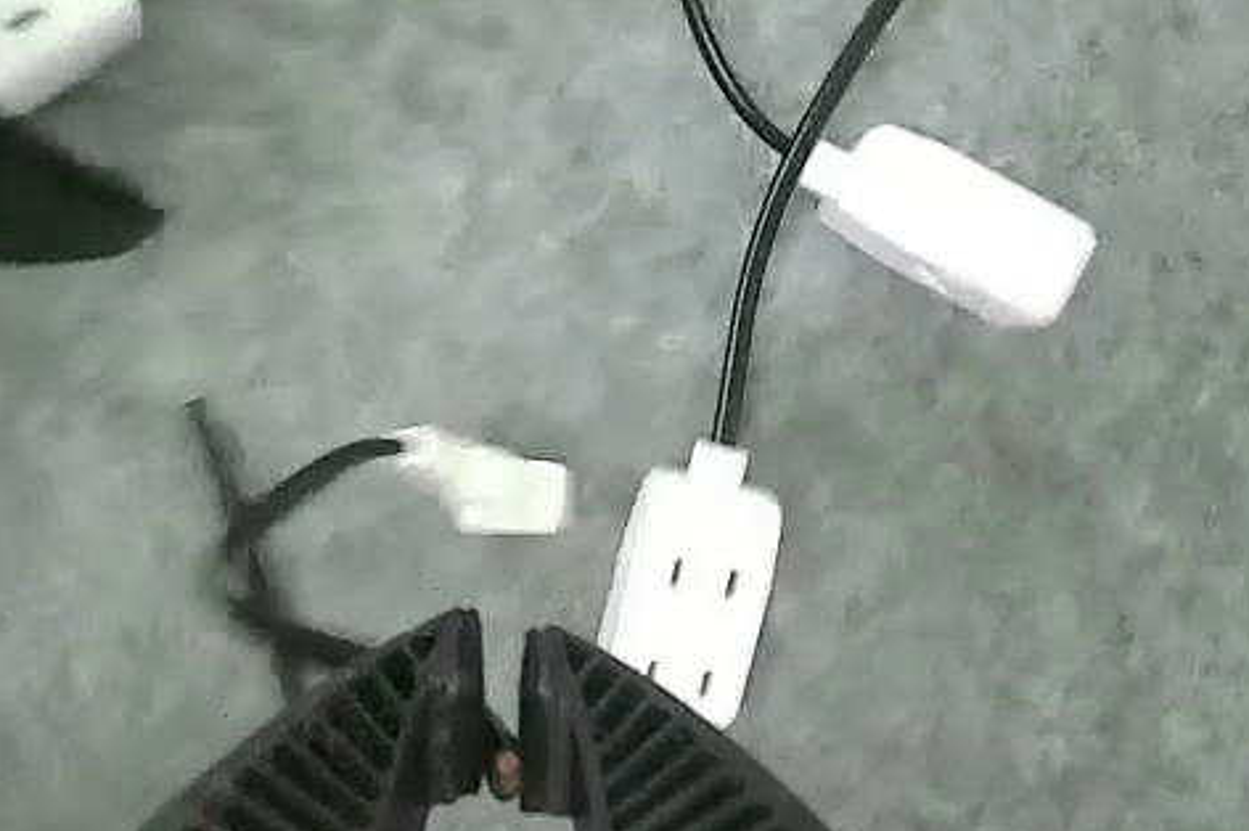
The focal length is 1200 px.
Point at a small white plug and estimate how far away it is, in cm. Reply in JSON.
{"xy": [964, 231], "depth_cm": 23.0}
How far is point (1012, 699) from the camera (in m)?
0.28
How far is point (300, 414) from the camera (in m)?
0.25
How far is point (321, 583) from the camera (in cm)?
25.8
